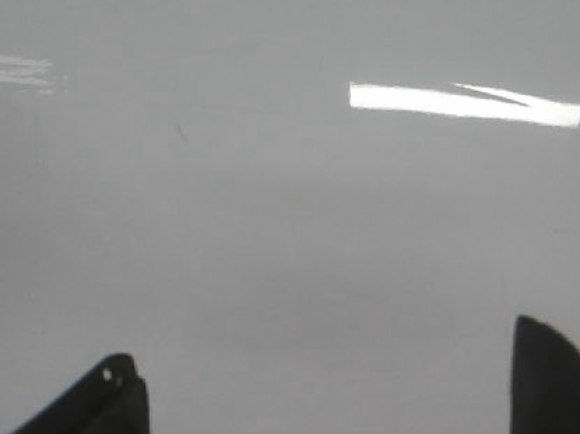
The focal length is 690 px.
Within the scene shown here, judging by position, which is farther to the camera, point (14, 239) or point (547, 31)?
point (14, 239)

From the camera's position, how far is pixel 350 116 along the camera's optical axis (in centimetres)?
39.3

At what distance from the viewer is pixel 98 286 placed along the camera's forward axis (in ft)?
1.399

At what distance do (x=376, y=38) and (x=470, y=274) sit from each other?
0.145 m

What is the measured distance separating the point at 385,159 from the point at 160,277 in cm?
15.2

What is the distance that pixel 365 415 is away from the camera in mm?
410

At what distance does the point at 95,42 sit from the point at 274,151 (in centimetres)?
12.2

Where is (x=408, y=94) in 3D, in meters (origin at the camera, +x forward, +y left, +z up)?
(0.388, -0.067, 0.070)

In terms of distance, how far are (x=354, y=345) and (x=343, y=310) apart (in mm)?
22

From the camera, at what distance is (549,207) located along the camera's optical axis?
1.256 feet

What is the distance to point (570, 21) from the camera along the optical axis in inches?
14.63

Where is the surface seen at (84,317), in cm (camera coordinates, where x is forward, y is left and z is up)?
(43.0, 12.6, -6.2)

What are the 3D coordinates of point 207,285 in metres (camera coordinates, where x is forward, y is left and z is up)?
(0.416, 0.049, -0.041)

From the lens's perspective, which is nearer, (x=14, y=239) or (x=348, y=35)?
(x=348, y=35)

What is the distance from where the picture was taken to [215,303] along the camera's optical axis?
0.416 metres

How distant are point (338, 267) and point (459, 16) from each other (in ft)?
0.517

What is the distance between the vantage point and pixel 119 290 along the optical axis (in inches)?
16.72

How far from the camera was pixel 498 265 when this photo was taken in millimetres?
390

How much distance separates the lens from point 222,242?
1.350 feet
